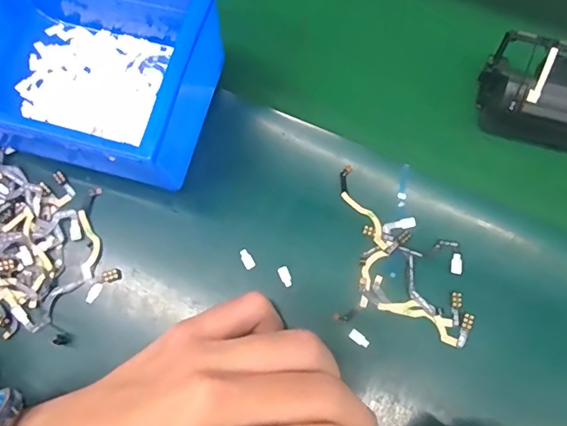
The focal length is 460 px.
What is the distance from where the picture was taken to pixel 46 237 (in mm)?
253

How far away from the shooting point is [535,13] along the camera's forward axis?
1.702 feet

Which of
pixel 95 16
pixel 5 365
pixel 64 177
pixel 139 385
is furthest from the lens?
pixel 95 16

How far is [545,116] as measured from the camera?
9.93 inches

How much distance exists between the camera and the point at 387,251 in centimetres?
24.6

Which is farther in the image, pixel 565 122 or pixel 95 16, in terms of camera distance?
pixel 95 16

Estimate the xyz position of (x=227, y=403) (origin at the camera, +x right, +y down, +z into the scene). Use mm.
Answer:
(-20, 68, 165)

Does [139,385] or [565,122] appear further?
[565,122]

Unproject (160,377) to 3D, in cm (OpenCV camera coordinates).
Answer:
(-4.8, 6.4, 17.9)

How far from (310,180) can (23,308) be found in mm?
167

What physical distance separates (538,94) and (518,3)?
1.128 feet

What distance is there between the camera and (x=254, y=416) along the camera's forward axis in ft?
0.54

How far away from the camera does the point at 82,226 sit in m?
0.25

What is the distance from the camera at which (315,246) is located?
249 mm

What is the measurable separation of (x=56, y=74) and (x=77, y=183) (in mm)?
71

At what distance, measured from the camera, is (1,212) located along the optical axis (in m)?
0.26

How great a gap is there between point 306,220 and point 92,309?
0.12 metres

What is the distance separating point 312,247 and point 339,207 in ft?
0.09

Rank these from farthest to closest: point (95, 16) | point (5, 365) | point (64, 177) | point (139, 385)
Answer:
point (95, 16) → point (64, 177) → point (5, 365) → point (139, 385)

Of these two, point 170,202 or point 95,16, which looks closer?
point 170,202

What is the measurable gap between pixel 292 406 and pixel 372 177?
0.14 m

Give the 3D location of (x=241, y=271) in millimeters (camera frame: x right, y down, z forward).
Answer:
(-23, 31, 247)

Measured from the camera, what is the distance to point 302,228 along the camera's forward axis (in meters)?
0.25
